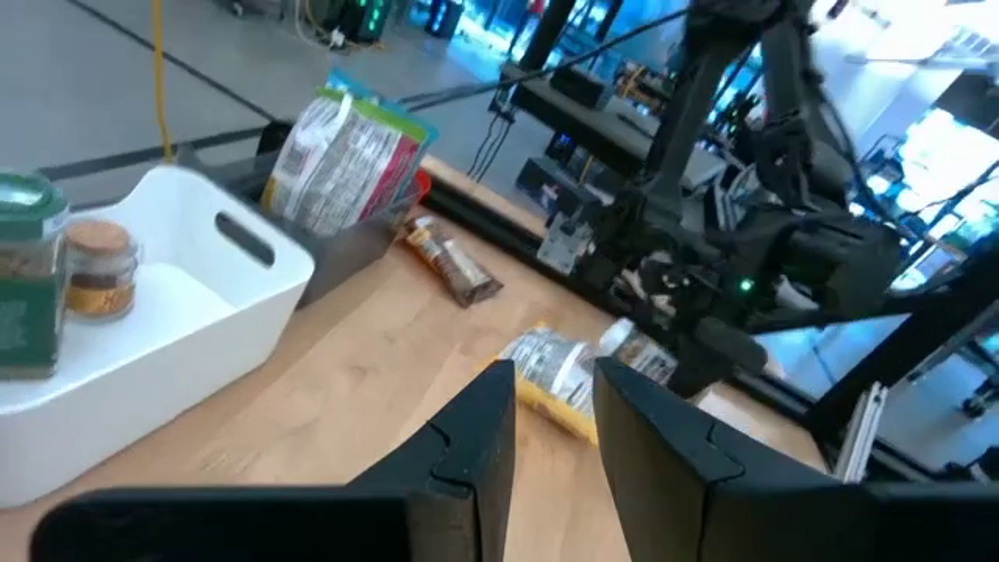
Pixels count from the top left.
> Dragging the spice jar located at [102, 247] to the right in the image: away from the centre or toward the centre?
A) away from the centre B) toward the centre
B
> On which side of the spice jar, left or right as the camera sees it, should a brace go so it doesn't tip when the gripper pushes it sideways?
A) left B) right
A
